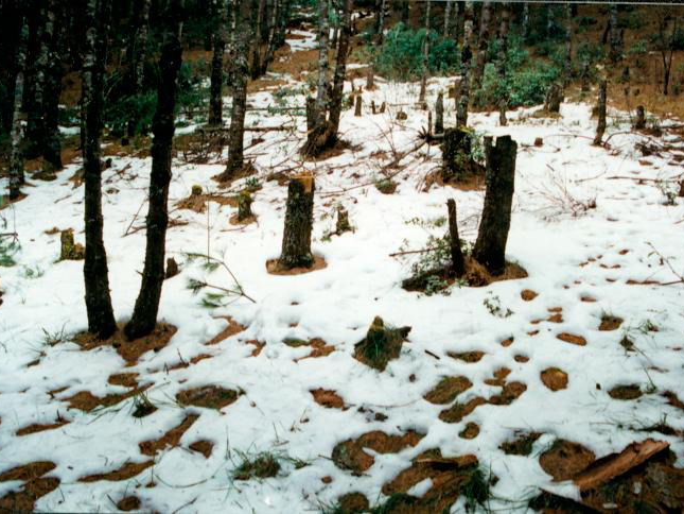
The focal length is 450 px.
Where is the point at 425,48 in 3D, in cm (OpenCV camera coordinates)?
(308, -769, 1657)

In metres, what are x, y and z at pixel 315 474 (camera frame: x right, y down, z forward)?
(-0.17, 1.36, 2.79)

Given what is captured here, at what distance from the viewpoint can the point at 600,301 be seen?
4.25 metres

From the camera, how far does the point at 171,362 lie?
4132 millimetres

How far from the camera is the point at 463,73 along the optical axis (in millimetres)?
8137

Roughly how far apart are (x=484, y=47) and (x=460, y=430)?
8930 mm

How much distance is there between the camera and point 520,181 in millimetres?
7768

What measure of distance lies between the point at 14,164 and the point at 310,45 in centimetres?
2254

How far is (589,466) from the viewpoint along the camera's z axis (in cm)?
257

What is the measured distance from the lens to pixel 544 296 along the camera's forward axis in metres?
4.45

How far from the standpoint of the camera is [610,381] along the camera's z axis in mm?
3257

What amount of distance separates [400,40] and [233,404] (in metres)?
22.4

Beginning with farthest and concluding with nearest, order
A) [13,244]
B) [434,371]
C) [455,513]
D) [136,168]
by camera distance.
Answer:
[136,168], [13,244], [434,371], [455,513]

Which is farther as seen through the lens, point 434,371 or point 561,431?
point 434,371

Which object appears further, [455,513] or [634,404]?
[634,404]

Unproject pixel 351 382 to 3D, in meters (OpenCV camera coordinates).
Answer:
(0.08, 1.02, 3.62)

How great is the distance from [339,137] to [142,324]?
23.2 feet

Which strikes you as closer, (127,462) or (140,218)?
(127,462)

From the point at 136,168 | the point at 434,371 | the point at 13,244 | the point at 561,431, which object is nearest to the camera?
the point at 561,431

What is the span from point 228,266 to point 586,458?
14.6 feet

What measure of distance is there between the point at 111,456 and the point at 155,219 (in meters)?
2.03

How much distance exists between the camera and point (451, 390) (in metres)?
3.46

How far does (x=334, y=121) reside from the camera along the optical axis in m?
10.0
